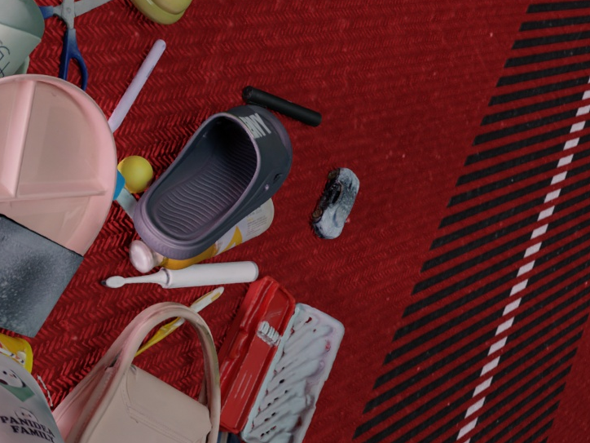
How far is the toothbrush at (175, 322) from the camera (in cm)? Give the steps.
Edge pixels: (136, 352), (223, 287)
Actual span across the view ≈ 12.5 cm
Apparent span = √((223 − 136)² + (352 − 287)²) = 109 px
Focal length ≈ 750 px
Distance from the camera = focal length × actual span / apparent span = 750 × 12.5 / 109 = 86.0 cm
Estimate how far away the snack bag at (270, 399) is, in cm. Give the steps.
Edge pixels: (273, 367), (261, 440)
Actual span across the view ≈ 9.8 cm
Apparent span = √((273 − 261)² + (440 − 367)²) = 74 px
Distance from the camera = focal length × actual span / apparent span = 750 × 9.8 / 74 = 99.3 cm
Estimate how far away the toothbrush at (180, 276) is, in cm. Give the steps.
Edge pixels: (102, 282), (259, 271)
Actual span across the view ≈ 18.3 cm
Apparent span = √((259 − 102)² + (282 − 271)²) = 157 px
Distance from the camera = focal length × actual span / apparent span = 750 × 18.3 / 157 = 87.4 cm
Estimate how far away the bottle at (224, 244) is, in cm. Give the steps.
Edge pixels: (131, 261), (273, 219)
Actual span across the view ≈ 16.9 cm
Apparent span = √((273 − 131)² + (261 − 219)²) = 148 px
Distance from the camera = focal length × actual span / apparent span = 750 × 16.9 / 148 = 85.6 cm
